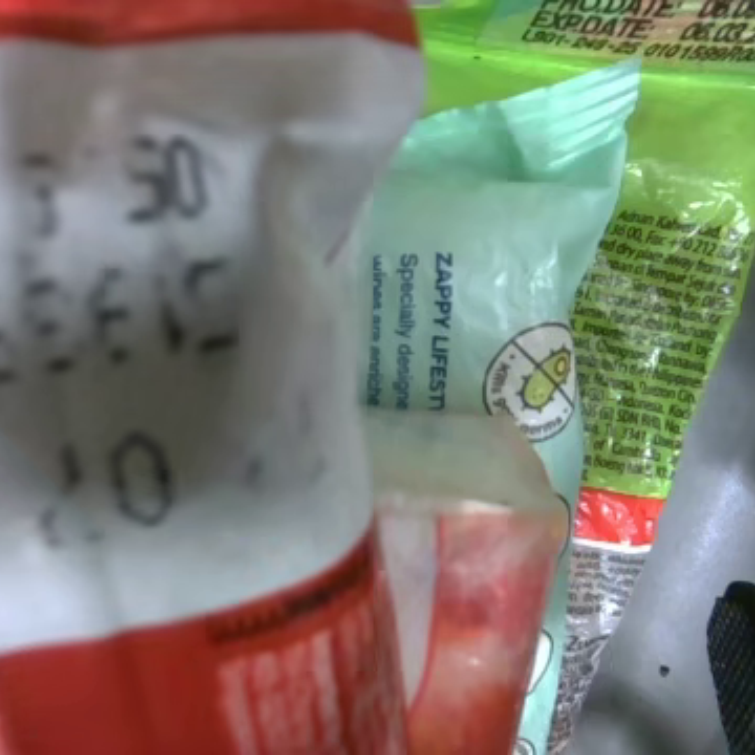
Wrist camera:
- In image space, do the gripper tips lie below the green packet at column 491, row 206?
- Yes.
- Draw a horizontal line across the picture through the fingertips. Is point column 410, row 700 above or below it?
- Point column 410, row 700 appears below the fingertips in the picture.
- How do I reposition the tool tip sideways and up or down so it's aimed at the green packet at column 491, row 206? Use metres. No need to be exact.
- 0.01m right and 0.06m up, roughly.
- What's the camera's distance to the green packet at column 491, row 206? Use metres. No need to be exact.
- Roughly 0.08m from the viewpoint.
